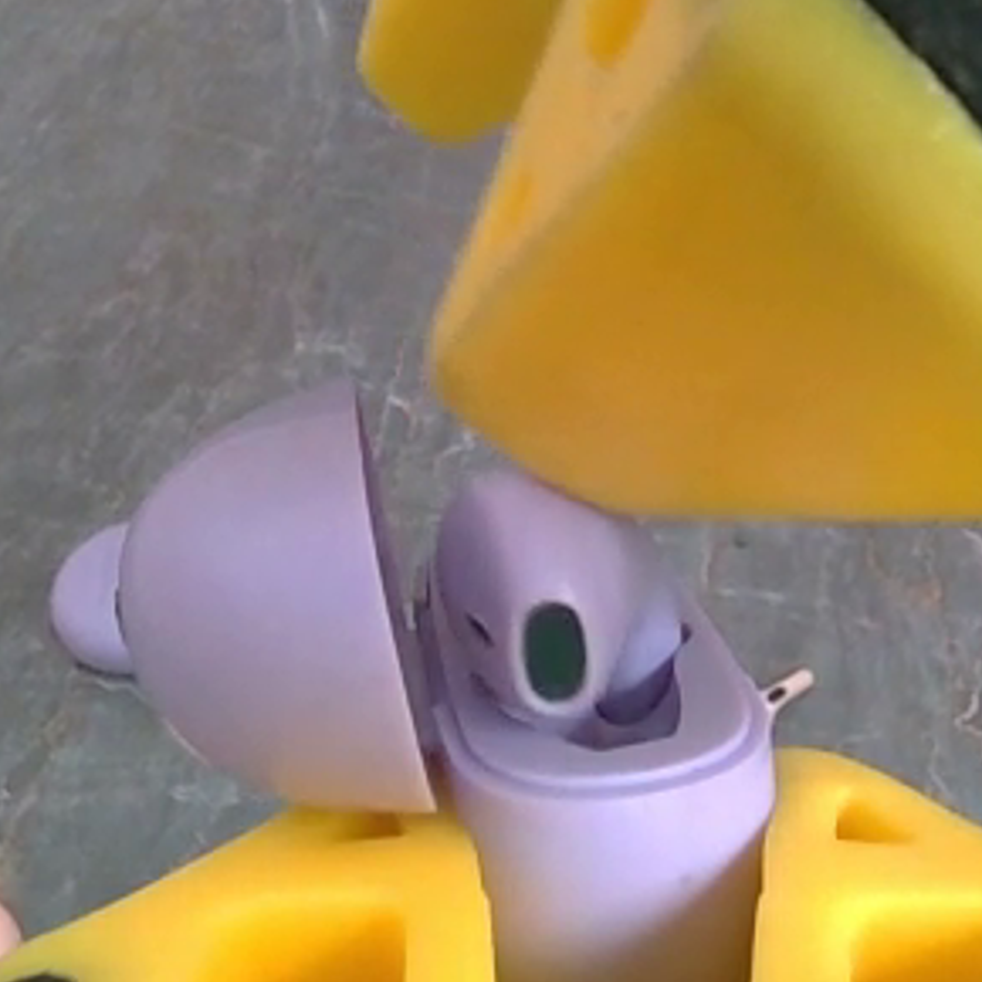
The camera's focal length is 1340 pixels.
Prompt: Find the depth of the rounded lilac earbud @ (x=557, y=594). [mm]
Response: about 75 mm

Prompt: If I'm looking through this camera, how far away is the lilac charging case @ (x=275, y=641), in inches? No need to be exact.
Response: about 3 in

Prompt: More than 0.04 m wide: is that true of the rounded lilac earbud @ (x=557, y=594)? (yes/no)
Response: no

